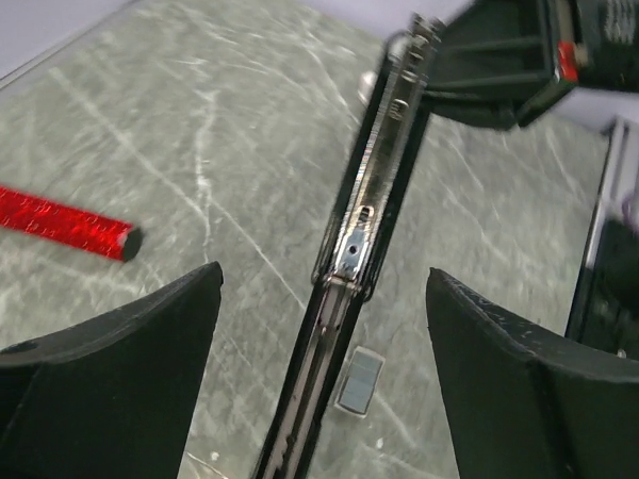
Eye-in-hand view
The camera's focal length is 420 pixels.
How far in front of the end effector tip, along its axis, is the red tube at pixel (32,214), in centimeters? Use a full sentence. The forward distance from the fingertips along the tool axis to the red tube at pixel (32,214) is 17.9 cm.
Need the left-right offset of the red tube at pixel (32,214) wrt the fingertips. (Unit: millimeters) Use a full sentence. Centering the tool tip on the red tube at pixel (32,214) calls for a sideways translation of 295 mm to the left.
